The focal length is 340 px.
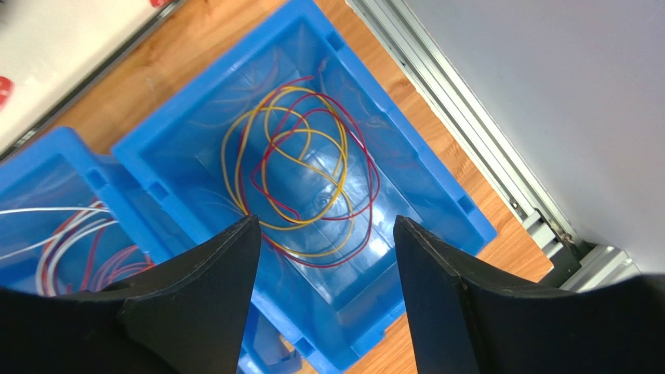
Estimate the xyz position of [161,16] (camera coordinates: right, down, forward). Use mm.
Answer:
(-147, -149, 293)

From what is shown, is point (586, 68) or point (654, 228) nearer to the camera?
point (586, 68)

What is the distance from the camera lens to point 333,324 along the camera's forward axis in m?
0.289

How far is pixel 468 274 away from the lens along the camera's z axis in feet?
0.268

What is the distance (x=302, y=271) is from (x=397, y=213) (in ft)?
0.359

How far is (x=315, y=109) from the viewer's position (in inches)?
12.28

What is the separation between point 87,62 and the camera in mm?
290

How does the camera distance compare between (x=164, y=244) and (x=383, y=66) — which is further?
(x=383, y=66)

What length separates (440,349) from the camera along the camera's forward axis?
0.089 meters

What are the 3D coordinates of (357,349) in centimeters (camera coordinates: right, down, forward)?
(2.4, 13.5, 27.4)

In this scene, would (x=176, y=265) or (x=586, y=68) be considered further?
(x=586, y=68)

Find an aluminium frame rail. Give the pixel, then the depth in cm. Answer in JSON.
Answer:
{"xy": [468, 102], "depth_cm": 37.2}

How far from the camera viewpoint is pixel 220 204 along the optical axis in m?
0.268

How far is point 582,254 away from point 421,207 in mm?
246

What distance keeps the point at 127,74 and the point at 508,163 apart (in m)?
0.409

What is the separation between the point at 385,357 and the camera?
342 mm

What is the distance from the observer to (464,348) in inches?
2.86

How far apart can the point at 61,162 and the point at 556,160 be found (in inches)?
16.65
